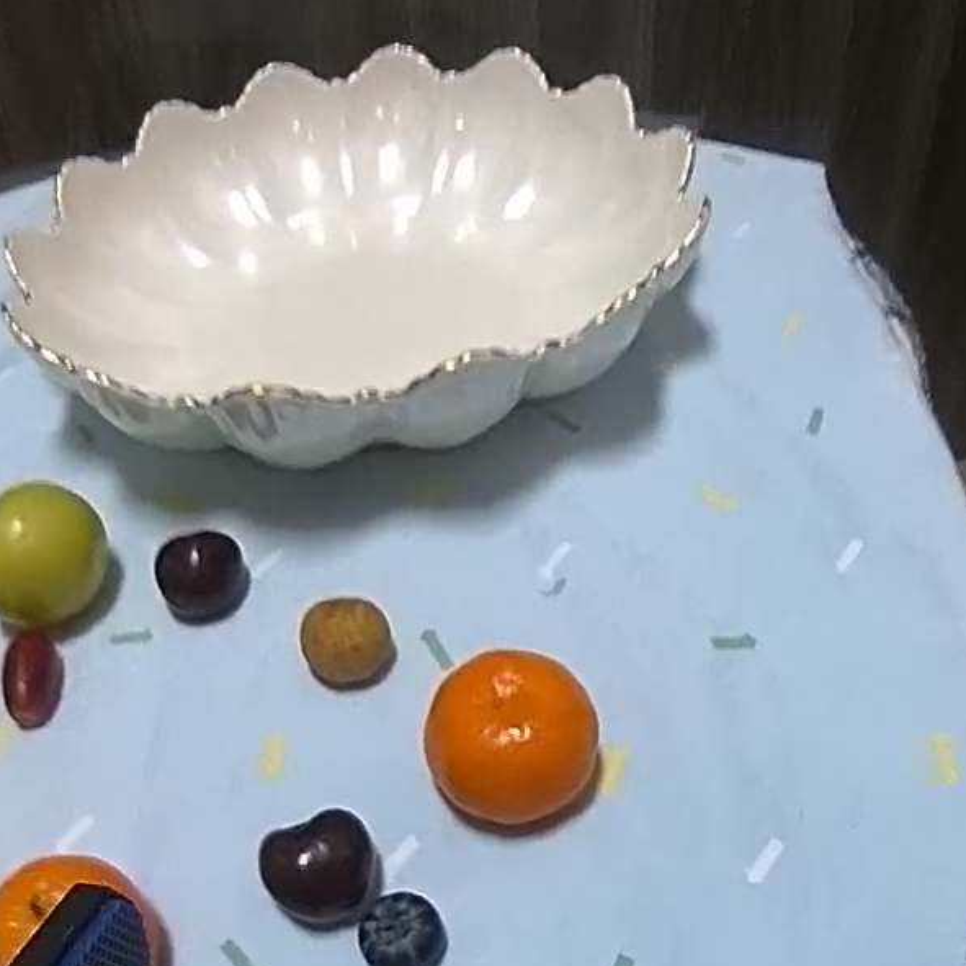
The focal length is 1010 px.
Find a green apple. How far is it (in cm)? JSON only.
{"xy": [41, 545], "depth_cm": 29.1}
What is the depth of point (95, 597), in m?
0.32
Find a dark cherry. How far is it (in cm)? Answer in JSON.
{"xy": [322, 870], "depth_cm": 23.9}
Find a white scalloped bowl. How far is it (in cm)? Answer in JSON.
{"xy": [314, 272], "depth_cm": 44.6}
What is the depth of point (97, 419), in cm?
38.3
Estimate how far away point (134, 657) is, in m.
0.31
